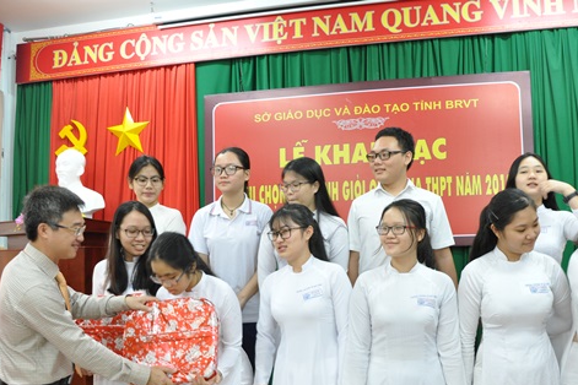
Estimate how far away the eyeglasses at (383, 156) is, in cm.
256.0
